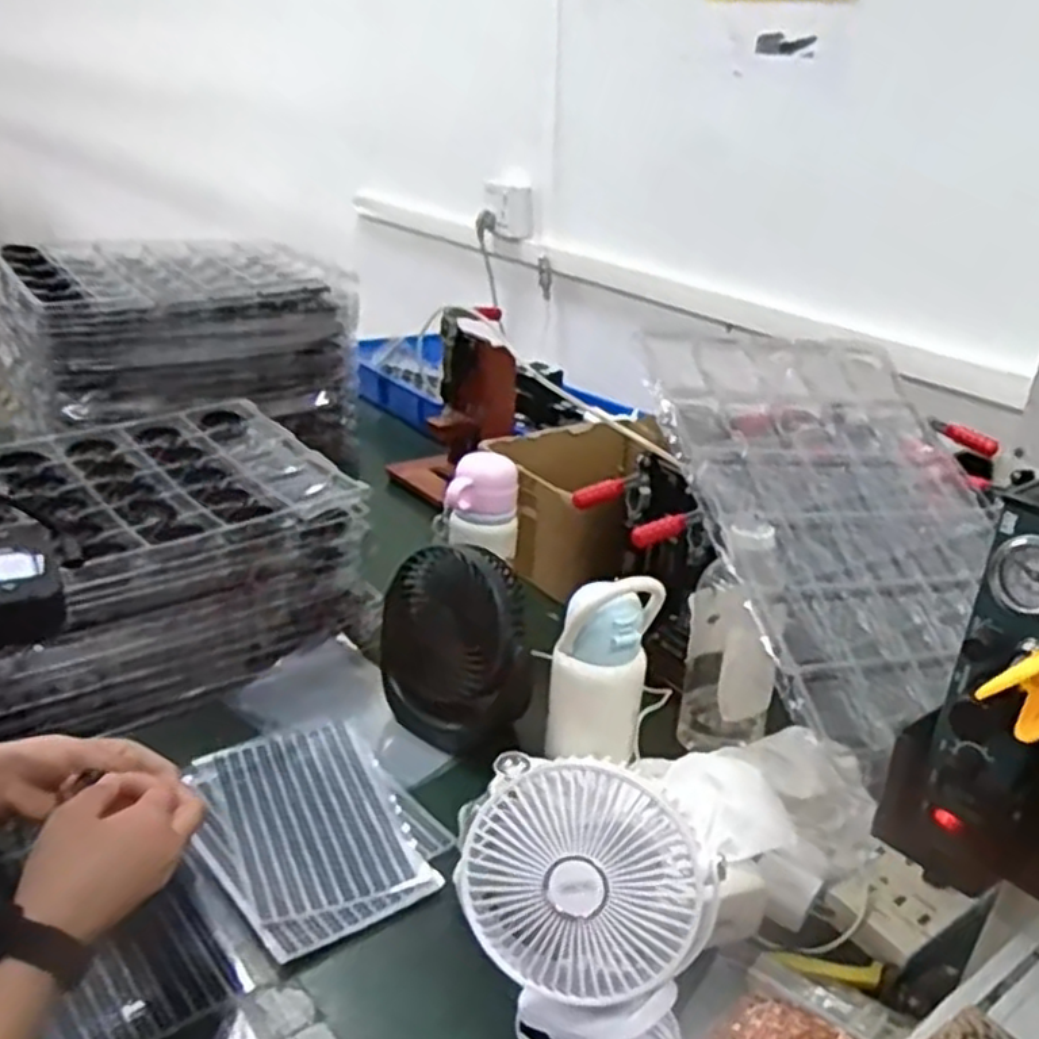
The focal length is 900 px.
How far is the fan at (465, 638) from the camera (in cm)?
85.2
